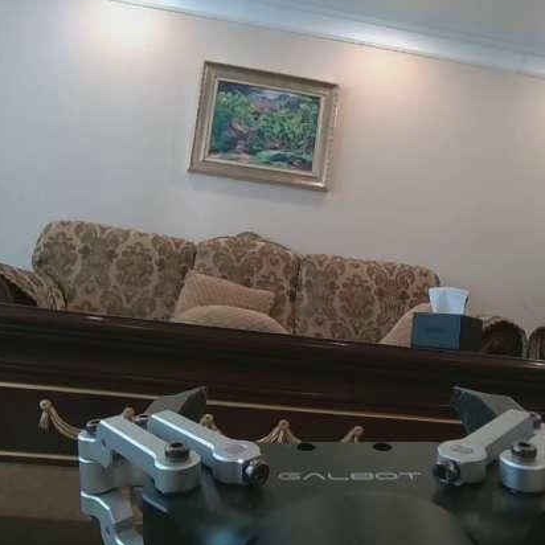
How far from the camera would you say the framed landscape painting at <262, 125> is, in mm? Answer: 2996 mm.
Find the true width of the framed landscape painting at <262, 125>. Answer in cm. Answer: 78.4 cm.
